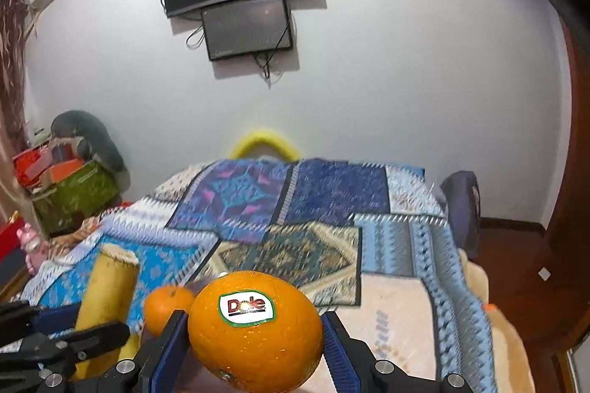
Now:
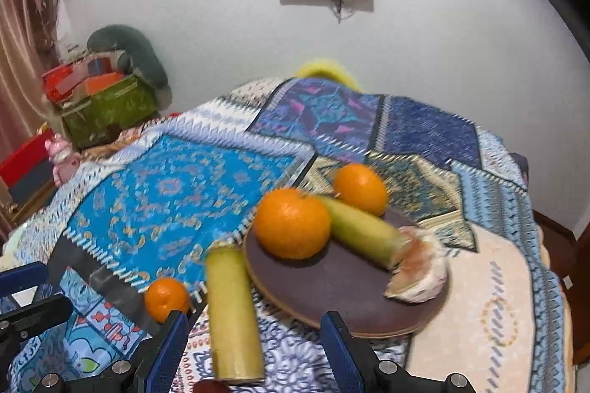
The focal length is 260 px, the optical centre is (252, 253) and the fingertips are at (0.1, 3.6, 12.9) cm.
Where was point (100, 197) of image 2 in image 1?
[54, 294]
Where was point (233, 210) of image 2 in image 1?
[140, 304]
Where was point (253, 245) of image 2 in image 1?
[146, 336]
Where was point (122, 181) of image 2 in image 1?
[69, 281]
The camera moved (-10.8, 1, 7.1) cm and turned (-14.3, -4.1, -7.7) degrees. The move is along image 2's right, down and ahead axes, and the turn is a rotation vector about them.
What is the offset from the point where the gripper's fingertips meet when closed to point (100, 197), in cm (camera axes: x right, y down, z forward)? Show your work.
Same point in image 1: (54, 294)
Lens distortion: too large to triangulate
Estimated depth ~ 27.8 cm
Right of the camera ~ -18.9 cm
Down from the camera ~ -7.0 cm
Offset = (right, down, depth) - fingertips = (-18.9, -7.0, 27.8) - (0.1, 3.6, 12.9) = (-19.0, -10.6, 14.9) cm
Between the fingers? no
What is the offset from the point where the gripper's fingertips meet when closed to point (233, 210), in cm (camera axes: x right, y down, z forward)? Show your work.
Same point in image 1: (140, 304)
Lens distortion: too large to triangulate
Estimated depth ~ 26.5 cm
Right of the camera = (x - centre x) * depth / focal length = (233 - 252) * 26.5 / 260 = -1.9 cm
Down from the camera = (y - centre y) * depth / focal length = (210 - 253) * 26.5 / 260 = -4.4 cm
Offset = (right, down, depth) - fingertips = (-1.9, -4.4, 26.5) - (0.1, 3.6, 12.9) = (-2.0, -8.0, 13.6) cm
Between the fingers? no
